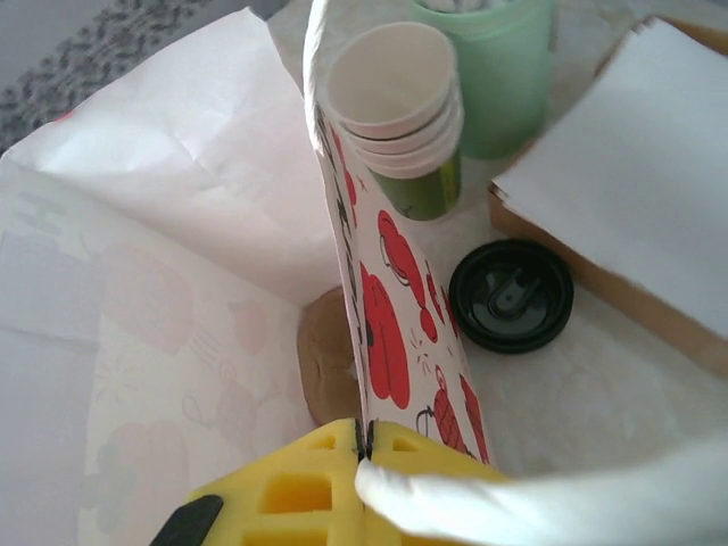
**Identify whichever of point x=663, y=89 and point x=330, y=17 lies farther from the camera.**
point x=330, y=17

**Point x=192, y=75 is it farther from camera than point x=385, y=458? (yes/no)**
yes

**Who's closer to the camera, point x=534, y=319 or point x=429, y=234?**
point x=534, y=319

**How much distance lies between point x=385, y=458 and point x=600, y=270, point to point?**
11.5 inches

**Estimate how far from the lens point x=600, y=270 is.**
12.4 inches

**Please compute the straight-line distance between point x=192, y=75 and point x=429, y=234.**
11.2 inches

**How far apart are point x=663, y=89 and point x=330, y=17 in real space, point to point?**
15.9 inches

